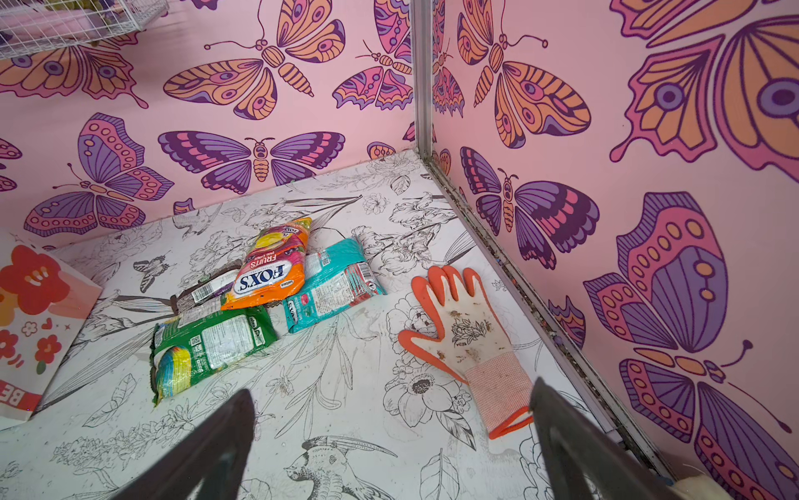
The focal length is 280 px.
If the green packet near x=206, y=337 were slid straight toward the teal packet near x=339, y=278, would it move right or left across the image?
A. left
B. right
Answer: B
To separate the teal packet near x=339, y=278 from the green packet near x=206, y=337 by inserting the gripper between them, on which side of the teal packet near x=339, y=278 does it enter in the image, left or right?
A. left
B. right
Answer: A
